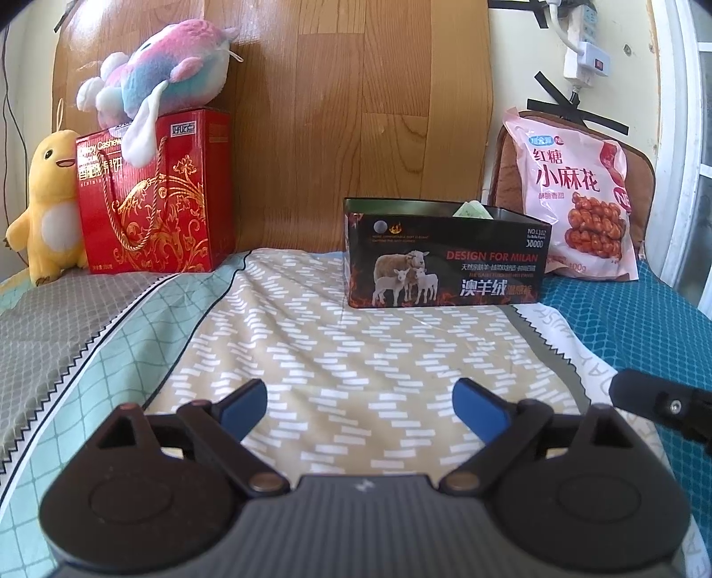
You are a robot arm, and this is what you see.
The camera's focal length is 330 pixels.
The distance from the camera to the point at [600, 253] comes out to 34.9 cm.
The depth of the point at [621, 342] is 24.0 cm.
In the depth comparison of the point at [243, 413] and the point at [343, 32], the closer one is the point at [243, 413].
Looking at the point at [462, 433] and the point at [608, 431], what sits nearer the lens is the point at [608, 431].
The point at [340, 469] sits 14.4 cm from the camera.
